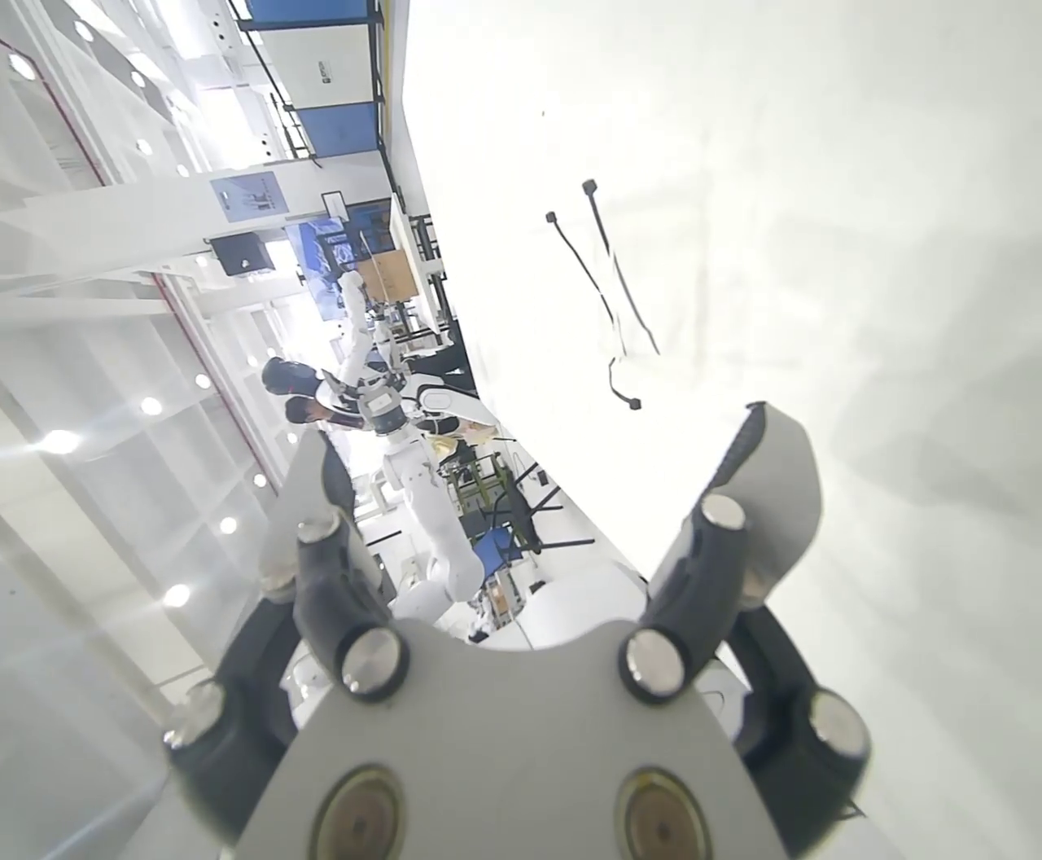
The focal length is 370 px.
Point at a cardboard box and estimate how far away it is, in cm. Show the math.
Pixel: (388, 269)
Opposite edges: (378, 254), (395, 302)
Size in pixels = √((395 − 378)² + (302 − 254)²) = 51 px
Actual size ≈ 23.0 cm
Distance = focal length × actual size / size in pixels = 370 × 23.0 / 51 = 166.9 cm
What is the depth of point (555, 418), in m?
0.407
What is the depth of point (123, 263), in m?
3.734
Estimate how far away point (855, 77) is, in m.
0.099
